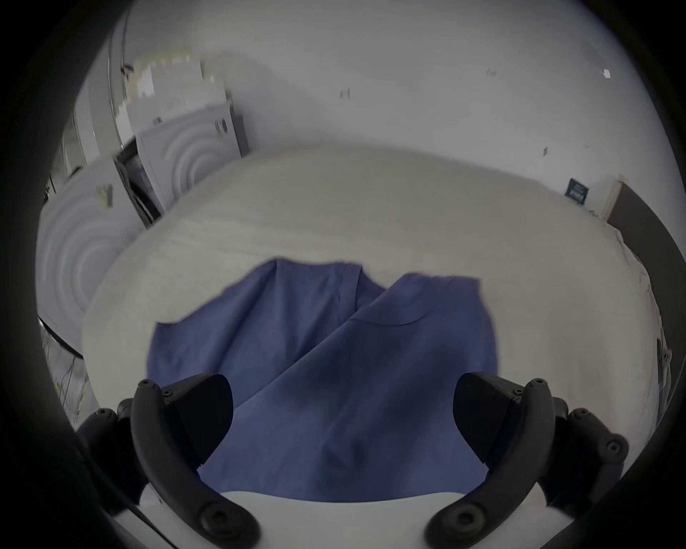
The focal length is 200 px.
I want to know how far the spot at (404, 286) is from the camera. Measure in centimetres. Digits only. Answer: 23.5
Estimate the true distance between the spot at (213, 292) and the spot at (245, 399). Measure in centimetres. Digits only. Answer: 16.0
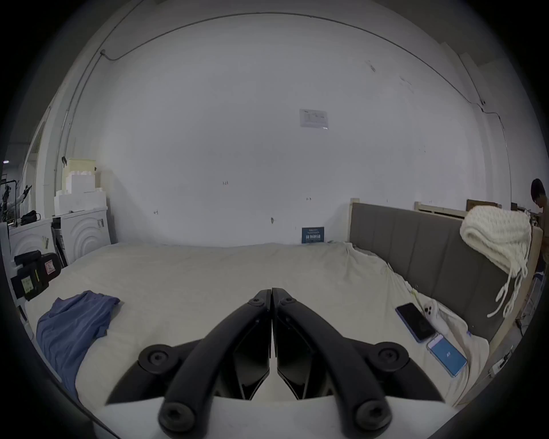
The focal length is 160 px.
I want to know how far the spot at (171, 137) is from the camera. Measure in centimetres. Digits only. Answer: 104.7
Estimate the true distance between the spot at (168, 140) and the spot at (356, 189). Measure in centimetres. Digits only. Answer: 158.7
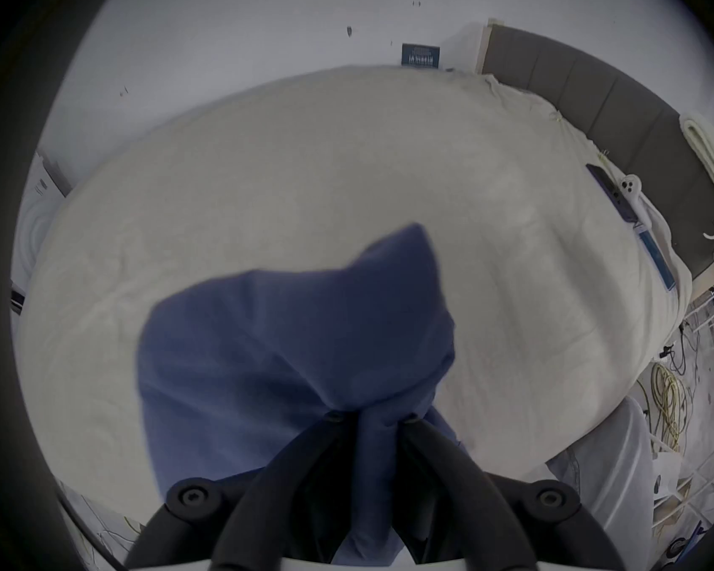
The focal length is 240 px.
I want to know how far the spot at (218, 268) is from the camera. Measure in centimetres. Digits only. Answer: 21.9
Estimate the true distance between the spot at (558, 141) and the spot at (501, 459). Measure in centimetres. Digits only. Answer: 64.1
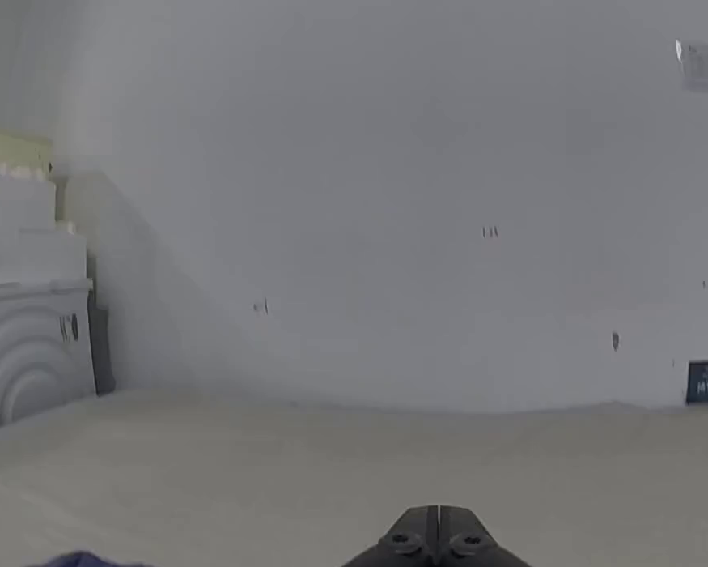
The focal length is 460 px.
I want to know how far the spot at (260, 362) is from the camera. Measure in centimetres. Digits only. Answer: 132.9
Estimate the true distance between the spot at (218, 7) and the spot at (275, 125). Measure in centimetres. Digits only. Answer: 53.7
